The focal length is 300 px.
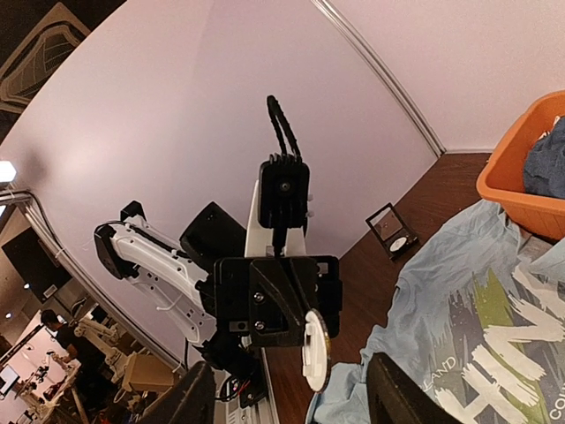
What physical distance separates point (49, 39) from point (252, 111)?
6.644 ft

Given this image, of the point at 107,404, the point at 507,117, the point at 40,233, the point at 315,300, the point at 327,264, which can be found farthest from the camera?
the point at 107,404

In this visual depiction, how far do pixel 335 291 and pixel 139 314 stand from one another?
2.367ft

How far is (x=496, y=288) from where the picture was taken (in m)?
0.333

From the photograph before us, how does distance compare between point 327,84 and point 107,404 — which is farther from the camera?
point 107,404

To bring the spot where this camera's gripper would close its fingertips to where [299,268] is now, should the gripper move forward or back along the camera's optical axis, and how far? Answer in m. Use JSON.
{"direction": "forward", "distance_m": 0.111}

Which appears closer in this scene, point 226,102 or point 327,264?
point 327,264

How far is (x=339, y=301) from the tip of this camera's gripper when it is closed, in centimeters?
15.4

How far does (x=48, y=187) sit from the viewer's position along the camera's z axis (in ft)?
2.142

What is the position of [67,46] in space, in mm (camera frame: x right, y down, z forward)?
(-1703, -1269, 1652)

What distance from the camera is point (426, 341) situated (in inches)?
13.85

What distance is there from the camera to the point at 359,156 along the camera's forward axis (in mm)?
790

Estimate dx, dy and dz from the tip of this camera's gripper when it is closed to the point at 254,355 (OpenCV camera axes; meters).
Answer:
(-0.074, 0.276, 0.532)

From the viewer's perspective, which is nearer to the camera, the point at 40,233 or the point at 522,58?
the point at 522,58

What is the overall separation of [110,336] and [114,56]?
118.0 cm

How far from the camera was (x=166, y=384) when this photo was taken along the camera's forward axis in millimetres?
713

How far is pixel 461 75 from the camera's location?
545mm

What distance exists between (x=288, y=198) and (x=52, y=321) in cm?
409.8

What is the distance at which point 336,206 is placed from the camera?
2.602 feet

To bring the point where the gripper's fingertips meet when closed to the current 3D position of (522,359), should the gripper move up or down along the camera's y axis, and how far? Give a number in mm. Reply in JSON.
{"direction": "down", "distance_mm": 111}

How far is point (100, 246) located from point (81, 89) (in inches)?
20.38

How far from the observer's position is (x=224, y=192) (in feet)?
2.433

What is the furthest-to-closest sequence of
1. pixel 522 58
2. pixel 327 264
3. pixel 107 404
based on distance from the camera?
pixel 107 404 → pixel 522 58 → pixel 327 264

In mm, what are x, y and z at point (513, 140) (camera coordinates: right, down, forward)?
(363, -110, 377)

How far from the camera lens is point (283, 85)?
73.3cm

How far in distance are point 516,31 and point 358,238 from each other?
0.639 m

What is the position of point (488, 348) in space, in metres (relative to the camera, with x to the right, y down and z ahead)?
(0.243, 0.167, 0.278)
